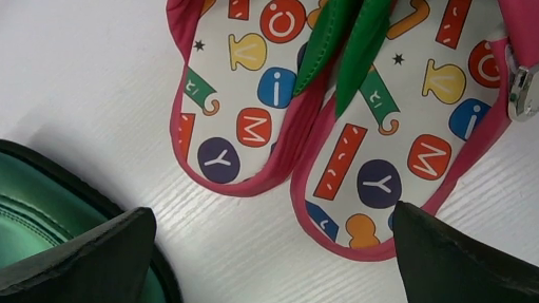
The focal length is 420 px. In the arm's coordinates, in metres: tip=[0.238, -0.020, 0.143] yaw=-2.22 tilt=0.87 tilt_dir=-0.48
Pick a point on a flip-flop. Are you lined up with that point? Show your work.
Flip-flop: pixel (405, 126)
Spot straight below the gripper: (307, 192)
Error right in the image ≈ 0.053 m
Error up in the image ≈ 0.035 m
Image right, in the arm's axes = (cos(yaw), sin(yaw)) = (cos(-2.22), sin(-2.22)) = (-0.605, -0.797)
Image up, in the arm's axes = (-sin(yaw), cos(yaw)) = (0.797, -0.605)
Move = error right × image right + error up × image up = 0.053 × (-0.605, -0.797) + 0.035 × (0.797, -0.605) = (-0.004, -0.063) m
Goal = tip + move = (0.238, -0.020) + (-0.004, -0.063) = (0.234, -0.083) m
Distance to move = √((-0.004)² + (-0.063)²) = 0.063 m
Lined up (within 0.02 m)? 0.063 ≥ 0.02, so no
